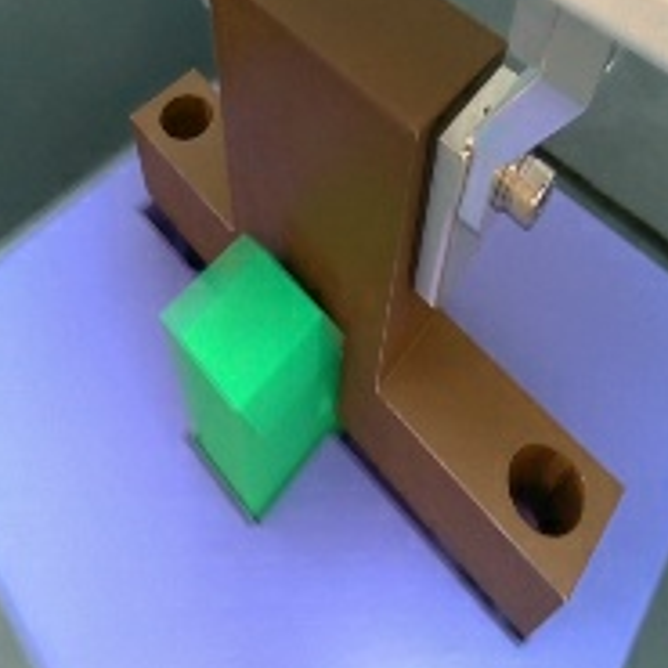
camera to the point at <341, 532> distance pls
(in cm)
around 17.7 cm
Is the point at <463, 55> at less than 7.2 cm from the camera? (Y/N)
N
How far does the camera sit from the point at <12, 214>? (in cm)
around 28.4 cm
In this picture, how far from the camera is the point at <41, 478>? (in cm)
around 17.8 cm
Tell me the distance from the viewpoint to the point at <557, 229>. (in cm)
around 23.5 cm
